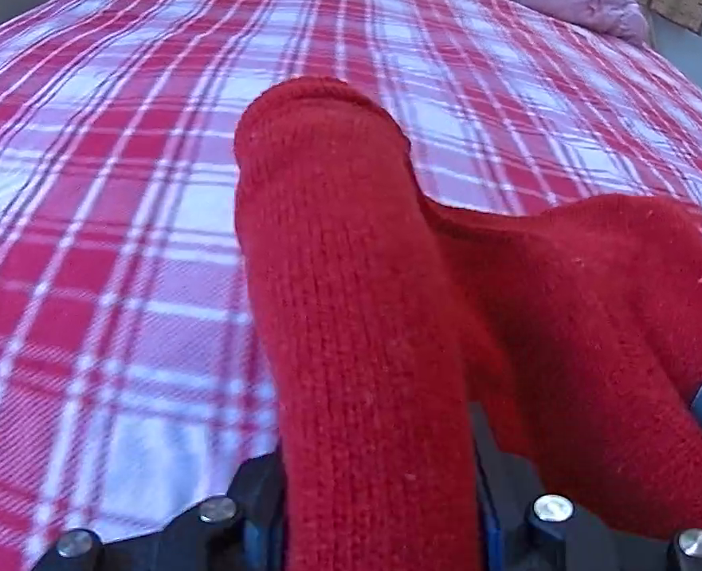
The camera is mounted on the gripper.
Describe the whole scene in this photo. A black gripper at the bottom of the view holds a red knitted item, part of which stands upright while the rest spreads to the right. Behind it is a broad surface covered in red, pink and white plaid fabric. A pinkish, soft-looking item sits at the far edge in the upper right.
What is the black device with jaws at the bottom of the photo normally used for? Gripping and picking up objects
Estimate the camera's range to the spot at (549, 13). About 1009 mm.
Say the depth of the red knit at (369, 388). Looks like 86 mm.
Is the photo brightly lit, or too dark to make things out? Bright enough to see clearly
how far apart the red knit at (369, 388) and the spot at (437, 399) Around 13 mm, point to point.
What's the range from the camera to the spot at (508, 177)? Roughly 358 mm.
